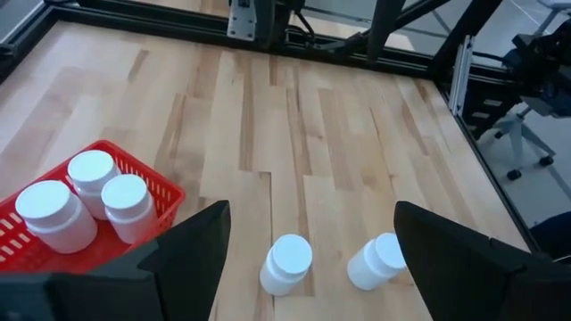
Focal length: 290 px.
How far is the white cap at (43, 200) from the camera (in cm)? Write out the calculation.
Actual span ~ 3.9 cm
Endpoints: (35, 184), (55, 226)
Span in the image = sqrt((55 - 35)**2 + (226 - 184)**2) = 47 px
Distance from the camera = focal length * actual span / span in the image = 290 * 3.9 / 47 = 24.1 cm
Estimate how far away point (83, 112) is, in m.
0.378
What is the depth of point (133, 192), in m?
0.250
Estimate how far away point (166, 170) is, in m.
0.354
